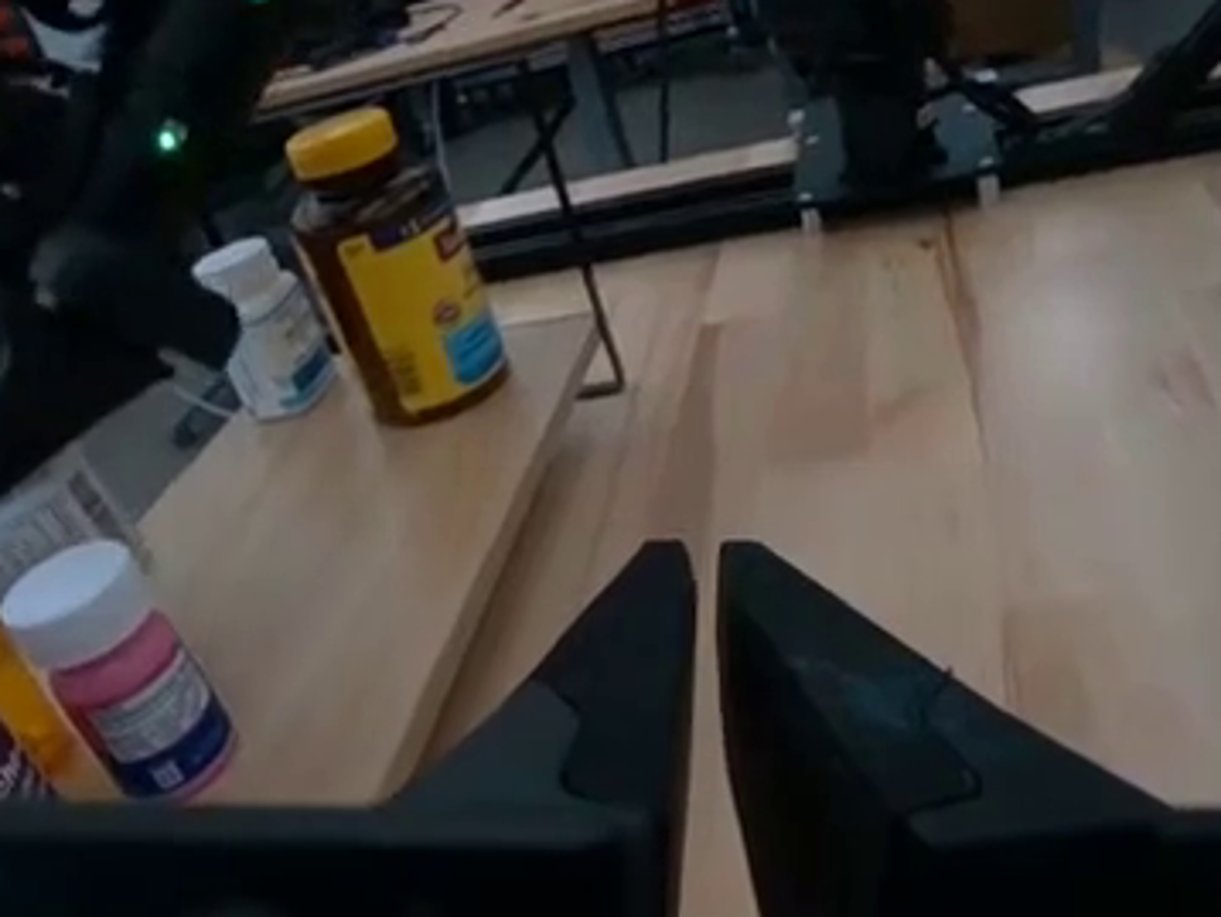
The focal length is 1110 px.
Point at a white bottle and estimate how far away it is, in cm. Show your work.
Position in the image: (281, 369)
Endpoints: (239, 244), (298, 415)
Size in the image = √((298 − 239)² + (415 − 244)²) = 181 px
True size ≈ 9.1 cm
Distance from the camera = focal length × true size / size in the image = 1110 × 9.1 / 181 = 55.8 cm
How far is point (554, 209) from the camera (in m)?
0.821
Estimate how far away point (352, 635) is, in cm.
39.1
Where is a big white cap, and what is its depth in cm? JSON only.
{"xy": [76, 608], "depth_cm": 30.5}
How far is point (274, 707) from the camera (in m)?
0.368
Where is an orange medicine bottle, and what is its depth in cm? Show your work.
Position in the image: (380, 233)
Endpoints: (333, 120), (451, 415)
Size in the image = √((451 − 333)² + (415 − 120)²) = 318 px
True size ≈ 14.1 cm
Distance from the camera = focal length × true size / size in the image = 1110 × 14.1 / 318 = 49.2 cm
